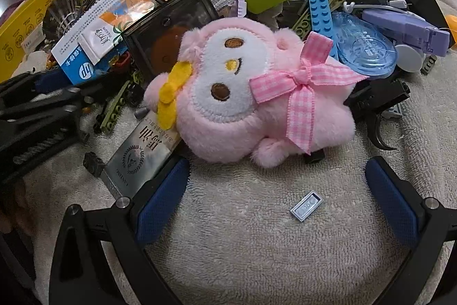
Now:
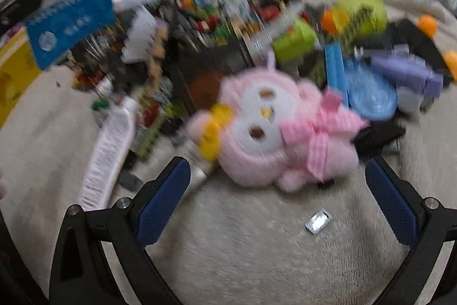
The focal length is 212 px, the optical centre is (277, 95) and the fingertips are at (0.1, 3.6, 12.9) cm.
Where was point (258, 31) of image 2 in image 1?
out of view
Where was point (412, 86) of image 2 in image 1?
[412, 42]
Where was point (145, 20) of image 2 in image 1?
out of view
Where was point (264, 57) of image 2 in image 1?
[235, 7]
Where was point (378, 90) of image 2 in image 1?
[373, 45]
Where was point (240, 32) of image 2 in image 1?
out of view
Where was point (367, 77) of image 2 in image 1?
[360, 31]
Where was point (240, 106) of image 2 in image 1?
[201, 61]
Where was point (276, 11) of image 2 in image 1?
out of view
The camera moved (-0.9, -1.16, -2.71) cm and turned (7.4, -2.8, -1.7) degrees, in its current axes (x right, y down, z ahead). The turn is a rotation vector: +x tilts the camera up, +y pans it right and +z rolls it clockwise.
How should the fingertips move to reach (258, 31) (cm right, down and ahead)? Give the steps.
Same point in image 1: out of view, so can't triangulate
Estimated depth ≈ 20.3 cm
Right of the camera ≈ -1.9 cm
Down from the camera ≈ -6.4 cm
From the fingertips = (right, down, depth) − fingertips = (-1.9, -6.4, 20.3) − (0.1, 3.6, 12.9) = (-2.0, -10.0, 7.4) cm
Between the fingers? no
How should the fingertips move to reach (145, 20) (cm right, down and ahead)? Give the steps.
Same point in image 1: out of view, so can't triangulate
Estimated depth ≈ 19.2 cm
Right of the camera ≈ -14.7 cm
Down from the camera ≈ -8.4 cm
From the fingertips = (right, down, depth) − fingertips = (-14.7, -8.4, 19.2) − (0.1, 3.6, 12.9) = (-14.8, -12.0, 6.3) cm
Between the fingers? no
